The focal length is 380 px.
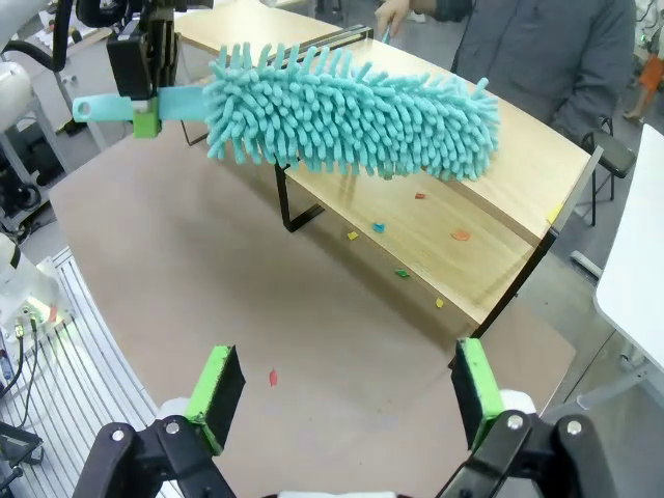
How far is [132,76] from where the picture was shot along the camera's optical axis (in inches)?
9.37

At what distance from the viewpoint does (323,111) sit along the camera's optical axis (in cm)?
29.7

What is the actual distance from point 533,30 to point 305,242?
25.91 inches

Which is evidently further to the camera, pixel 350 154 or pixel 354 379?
pixel 354 379

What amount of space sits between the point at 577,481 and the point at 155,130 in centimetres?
36.2

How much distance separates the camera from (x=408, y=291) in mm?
668

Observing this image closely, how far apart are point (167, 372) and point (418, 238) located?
46.5 cm

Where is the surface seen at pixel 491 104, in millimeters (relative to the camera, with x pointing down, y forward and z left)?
(-150, 326, -156)

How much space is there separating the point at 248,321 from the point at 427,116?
18.24 inches

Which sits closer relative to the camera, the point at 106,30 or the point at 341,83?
the point at 341,83

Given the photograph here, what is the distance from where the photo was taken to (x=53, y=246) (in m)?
1.78

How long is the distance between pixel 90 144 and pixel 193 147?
197.6 centimetres

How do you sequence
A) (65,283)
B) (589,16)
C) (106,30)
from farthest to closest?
(106,30)
(65,283)
(589,16)

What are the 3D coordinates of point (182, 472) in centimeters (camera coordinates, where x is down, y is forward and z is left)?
(5.2, 7.4, 3.6)

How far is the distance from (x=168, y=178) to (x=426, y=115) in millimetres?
717

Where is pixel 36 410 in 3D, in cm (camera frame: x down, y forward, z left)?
(36.1, 62.5, 69.4)

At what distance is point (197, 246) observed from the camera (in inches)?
28.44

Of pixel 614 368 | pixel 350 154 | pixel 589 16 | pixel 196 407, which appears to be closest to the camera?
pixel 196 407

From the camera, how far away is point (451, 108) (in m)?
0.31

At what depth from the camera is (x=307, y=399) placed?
0.56m

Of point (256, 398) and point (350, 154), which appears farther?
point (256, 398)

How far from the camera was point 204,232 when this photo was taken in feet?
2.44

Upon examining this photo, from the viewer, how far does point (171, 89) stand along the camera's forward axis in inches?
11.41
